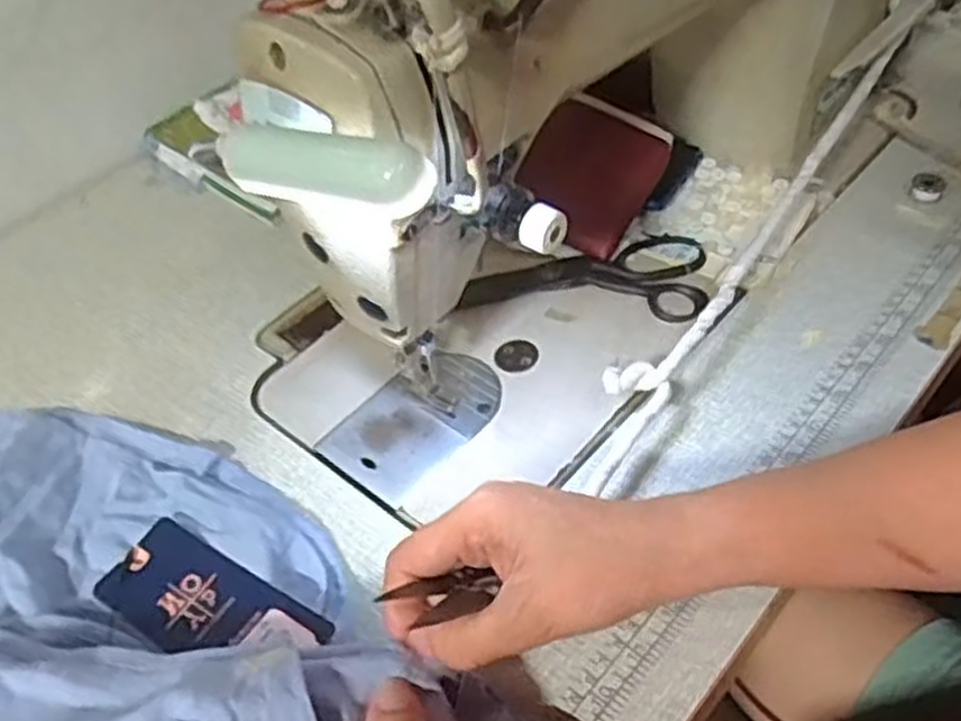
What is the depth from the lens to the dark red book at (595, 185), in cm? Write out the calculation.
Edges: (642, 118), (566, 245)
Physical size parallel to the image plane ~ 9.2 cm
Size in the image = sqrt((642 - 566)**2 + (245 - 118)**2) = 148 px
Focal length ~ 870 px
Distance from the camera = focal length * physical size / size in the image = 870 * 9.2 / 148 = 54.1 cm
